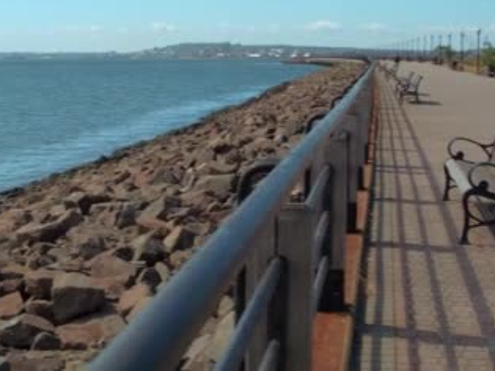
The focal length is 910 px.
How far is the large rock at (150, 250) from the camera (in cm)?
732.4
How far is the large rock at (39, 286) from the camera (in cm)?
657.8
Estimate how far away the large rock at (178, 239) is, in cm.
758.6
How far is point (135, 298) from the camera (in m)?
5.996
